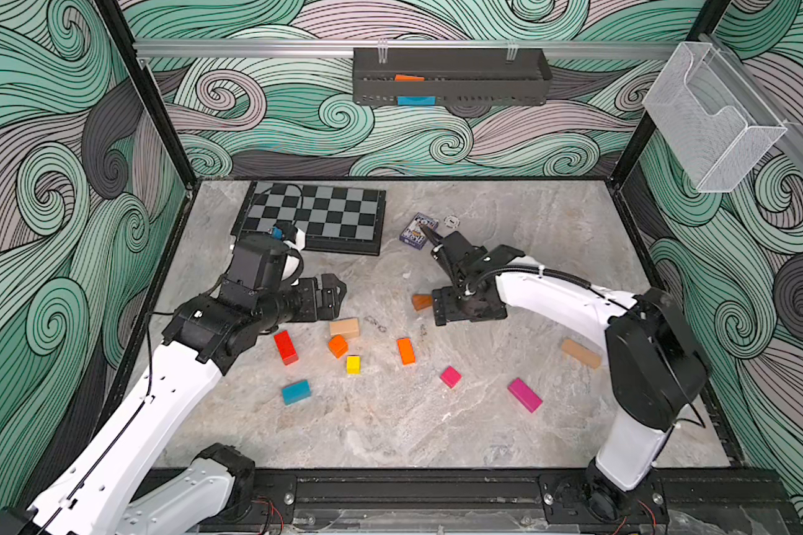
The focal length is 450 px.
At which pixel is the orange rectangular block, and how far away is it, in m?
(405, 346), 0.924 m
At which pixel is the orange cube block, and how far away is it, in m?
(338, 345), 0.910 m
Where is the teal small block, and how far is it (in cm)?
(292, 393), 86.8 cm
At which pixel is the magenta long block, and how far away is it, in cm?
(527, 397), 85.8 cm
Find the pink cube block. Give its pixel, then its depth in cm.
(450, 377), 88.6 cm
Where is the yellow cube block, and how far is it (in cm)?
(353, 364), 87.9 cm
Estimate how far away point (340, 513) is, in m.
0.735
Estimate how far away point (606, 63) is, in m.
1.016
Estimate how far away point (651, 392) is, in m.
0.468
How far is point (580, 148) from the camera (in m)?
1.218
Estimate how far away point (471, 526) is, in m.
0.736
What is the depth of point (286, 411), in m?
0.845
